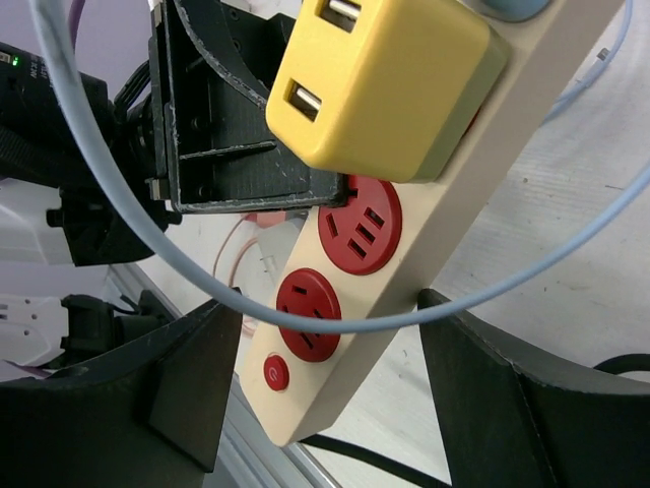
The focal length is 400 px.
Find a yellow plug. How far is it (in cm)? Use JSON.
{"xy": [384, 81], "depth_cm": 7.7}
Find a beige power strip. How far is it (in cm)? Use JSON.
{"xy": [551, 45], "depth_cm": 9.6}
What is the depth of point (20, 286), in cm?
67.7
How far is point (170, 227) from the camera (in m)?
0.604
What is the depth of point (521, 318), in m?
0.238
